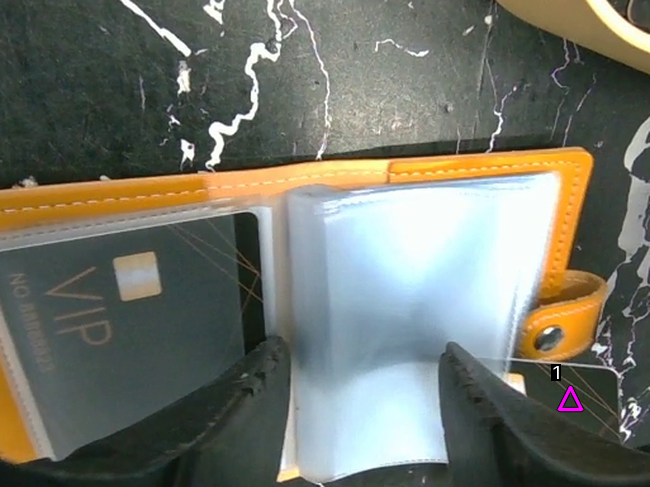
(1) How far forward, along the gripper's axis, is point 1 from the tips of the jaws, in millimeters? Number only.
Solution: 16
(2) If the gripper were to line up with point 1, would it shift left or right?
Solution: right
